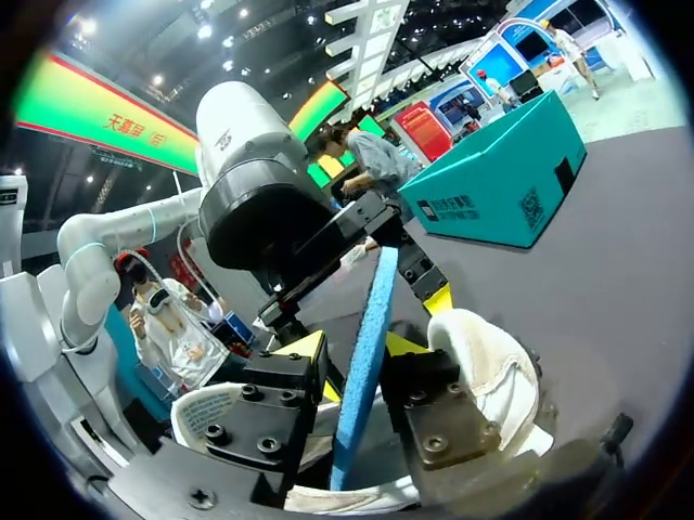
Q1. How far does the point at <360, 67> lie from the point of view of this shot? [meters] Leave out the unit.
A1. 5.944

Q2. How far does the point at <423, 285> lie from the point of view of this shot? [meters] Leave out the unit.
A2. 0.134

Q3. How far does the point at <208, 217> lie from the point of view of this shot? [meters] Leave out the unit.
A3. 0.106

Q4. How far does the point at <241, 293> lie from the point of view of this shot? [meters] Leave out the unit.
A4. 4.574

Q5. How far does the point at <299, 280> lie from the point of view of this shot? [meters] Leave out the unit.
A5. 0.169

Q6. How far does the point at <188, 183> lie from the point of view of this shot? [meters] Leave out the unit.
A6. 5.853

